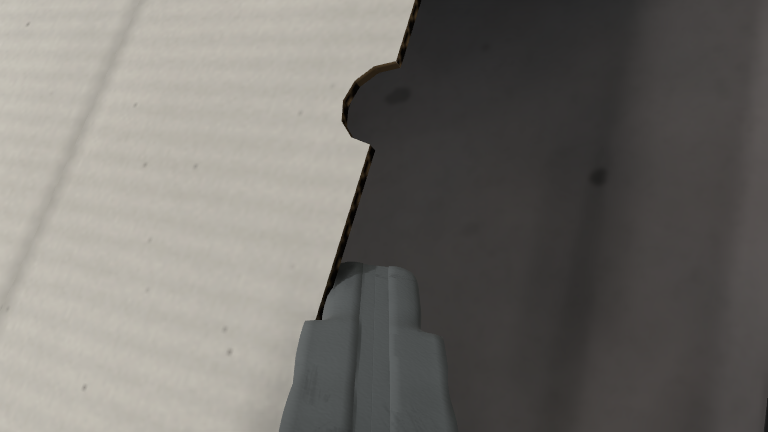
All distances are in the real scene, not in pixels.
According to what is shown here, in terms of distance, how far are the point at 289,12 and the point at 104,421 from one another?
0.11m

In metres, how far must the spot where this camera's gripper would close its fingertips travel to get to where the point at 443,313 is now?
0.85

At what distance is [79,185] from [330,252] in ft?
0.29

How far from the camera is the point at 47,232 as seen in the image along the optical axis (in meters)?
0.19

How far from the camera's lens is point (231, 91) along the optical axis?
178 millimetres

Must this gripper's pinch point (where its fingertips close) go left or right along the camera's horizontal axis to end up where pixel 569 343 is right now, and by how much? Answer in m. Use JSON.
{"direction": "right", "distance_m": 0.253}

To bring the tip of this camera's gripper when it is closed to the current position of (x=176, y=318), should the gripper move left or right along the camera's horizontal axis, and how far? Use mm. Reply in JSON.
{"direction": "left", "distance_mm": 45}

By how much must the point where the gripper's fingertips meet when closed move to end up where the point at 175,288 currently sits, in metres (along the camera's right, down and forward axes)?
(-0.046, -0.003, -0.003)

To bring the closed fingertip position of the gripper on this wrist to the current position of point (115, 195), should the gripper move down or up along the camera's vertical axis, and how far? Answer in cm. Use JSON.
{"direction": "up", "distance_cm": 2.6}

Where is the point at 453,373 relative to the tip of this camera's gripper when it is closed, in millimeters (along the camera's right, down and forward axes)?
(102, 202, 793)

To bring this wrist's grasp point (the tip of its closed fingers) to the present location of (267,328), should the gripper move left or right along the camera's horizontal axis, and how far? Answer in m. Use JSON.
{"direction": "left", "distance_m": 0.022}

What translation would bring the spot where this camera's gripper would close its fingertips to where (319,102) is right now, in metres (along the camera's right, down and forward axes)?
(-0.012, -0.048, 0.001)

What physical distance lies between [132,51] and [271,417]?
0.405 ft

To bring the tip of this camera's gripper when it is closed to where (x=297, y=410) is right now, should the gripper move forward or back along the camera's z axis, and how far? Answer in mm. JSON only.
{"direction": "back", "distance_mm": 59}

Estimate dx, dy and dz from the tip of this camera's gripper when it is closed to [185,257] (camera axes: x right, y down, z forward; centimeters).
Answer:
(-4.4, -1.1, 0.0)

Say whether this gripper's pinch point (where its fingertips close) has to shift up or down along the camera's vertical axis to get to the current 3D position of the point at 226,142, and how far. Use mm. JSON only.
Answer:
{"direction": "up", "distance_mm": 39}

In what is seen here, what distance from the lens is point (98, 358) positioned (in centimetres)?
16.2

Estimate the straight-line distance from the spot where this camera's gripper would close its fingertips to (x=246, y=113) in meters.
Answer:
0.06

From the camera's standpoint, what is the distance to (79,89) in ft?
0.68

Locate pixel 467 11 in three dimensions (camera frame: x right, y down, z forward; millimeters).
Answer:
(147, -360, 1190)
